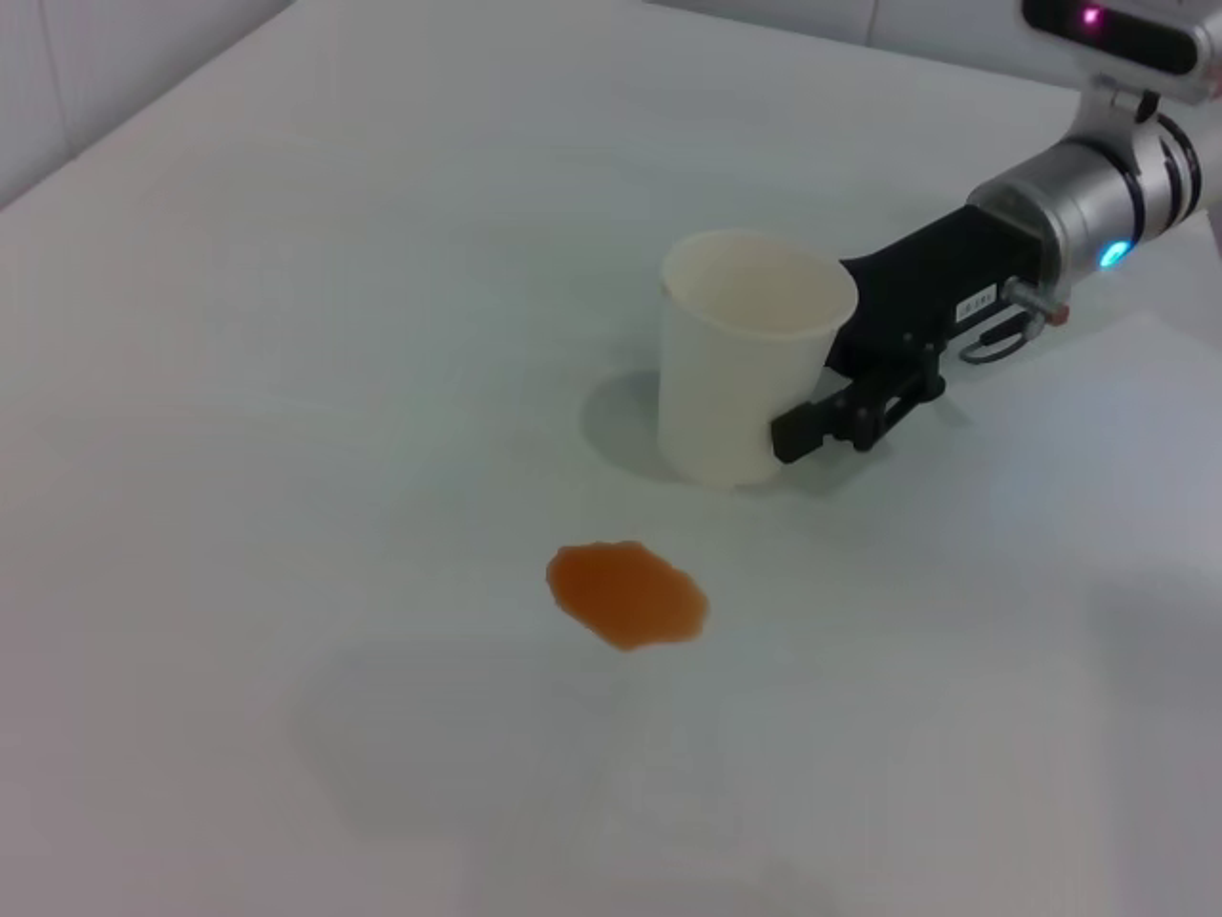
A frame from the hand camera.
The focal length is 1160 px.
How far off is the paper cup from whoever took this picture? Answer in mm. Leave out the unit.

413

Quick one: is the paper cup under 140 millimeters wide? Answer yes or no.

Yes.

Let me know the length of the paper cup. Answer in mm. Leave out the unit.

96

